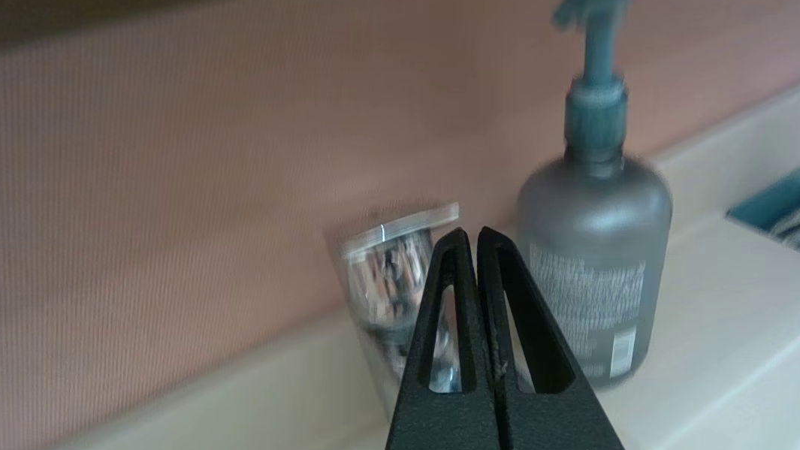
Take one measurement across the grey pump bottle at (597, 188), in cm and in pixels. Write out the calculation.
Real size: about 6.8 cm
Endpoints: (523, 188), (666, 188)
Size in pixels = 666 - 523 = 143 px
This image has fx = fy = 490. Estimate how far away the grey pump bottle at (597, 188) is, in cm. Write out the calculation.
Depth = focal length * real size / size in pixels = 490 * 6.8 / 143 = 23.3 cm
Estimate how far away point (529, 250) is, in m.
0.250
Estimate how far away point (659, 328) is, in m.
0.326
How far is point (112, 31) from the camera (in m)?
0.177
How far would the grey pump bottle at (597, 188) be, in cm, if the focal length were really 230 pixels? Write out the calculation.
Depth = focal length * real size / size in pixels = 230 * 6.8 / 143 = 10.9 cm
